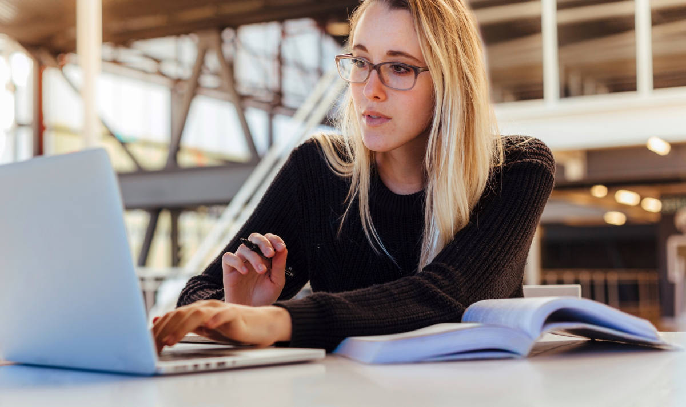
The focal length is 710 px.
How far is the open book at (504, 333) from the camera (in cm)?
71.2
